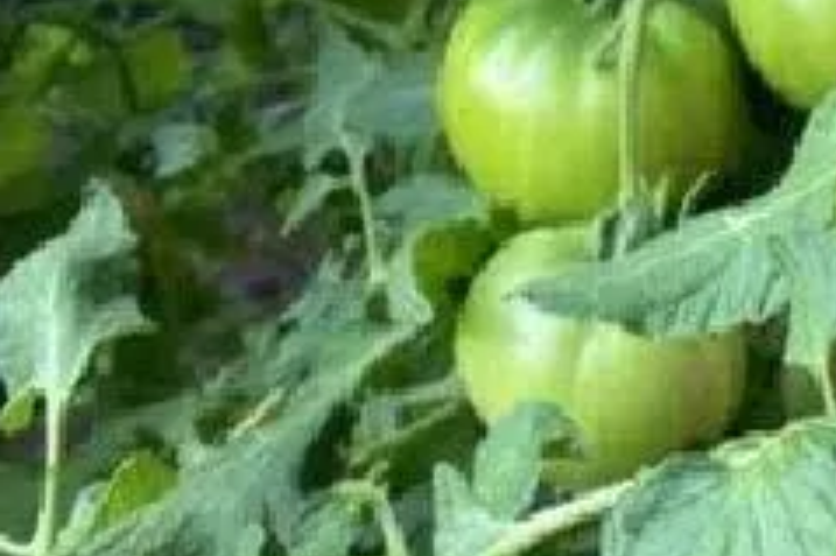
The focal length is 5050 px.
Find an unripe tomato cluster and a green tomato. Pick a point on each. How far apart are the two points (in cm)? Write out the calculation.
Unripe tomato cluster: pixel (571, 169), depth ≈ 115.0 cm
Green tomato: pixel (575, 96), depth ≈ 114.4 cm
Difference in the image plane ≈ 1.7 cm
Depth difference = 115.0 - 114.4 = 0.6 cm
Straight-line distance = sqrt(difference in the image plane^2 + depth difference^2) = sqrt(1.7^2 + 0.6^2) = 1.8 cm
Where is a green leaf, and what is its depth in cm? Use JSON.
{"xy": [739, 260], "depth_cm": 99.0}
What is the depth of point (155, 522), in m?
1.159
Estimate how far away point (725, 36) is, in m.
1.167
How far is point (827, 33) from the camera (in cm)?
111.8
